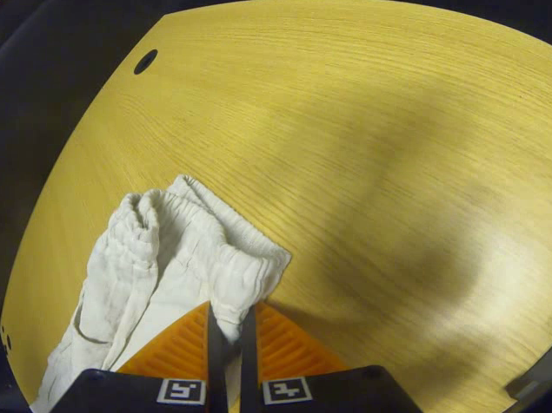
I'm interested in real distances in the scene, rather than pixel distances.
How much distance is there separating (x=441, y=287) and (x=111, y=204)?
26.5 centimetres

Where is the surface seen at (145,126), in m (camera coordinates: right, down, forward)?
(-0.129, -0.091, 0.246)

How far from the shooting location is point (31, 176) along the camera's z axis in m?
0.362

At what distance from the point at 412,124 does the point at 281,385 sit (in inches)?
5.40

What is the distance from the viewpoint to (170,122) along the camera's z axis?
225 mm

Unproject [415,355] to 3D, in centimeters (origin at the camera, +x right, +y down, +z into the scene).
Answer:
(6.1, 7.1, 9.0)

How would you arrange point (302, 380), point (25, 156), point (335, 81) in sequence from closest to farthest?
point (302, 380) → point (335, 81) → point (25, 156)

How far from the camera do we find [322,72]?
161 millimetres

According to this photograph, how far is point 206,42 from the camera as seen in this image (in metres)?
0.254

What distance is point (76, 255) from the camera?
240 millimetres

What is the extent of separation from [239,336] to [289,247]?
0.054 m

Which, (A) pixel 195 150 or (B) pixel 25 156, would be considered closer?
(A) pixel 195 150

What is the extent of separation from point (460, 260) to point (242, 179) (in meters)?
0.128

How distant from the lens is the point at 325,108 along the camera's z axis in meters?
0.153

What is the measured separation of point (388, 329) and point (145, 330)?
144 millimetres

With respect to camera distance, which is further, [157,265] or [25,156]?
[25,156]

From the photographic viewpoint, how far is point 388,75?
138 mm

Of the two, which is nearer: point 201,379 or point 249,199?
point 201,379

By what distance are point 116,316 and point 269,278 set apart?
11.4cm

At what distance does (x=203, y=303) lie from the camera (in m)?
0.133

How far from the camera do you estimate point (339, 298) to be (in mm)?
116

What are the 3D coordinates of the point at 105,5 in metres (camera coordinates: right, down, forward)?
(-0.273, -0.390, 0.284)

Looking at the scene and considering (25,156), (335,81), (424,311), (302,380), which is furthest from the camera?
(25,156)
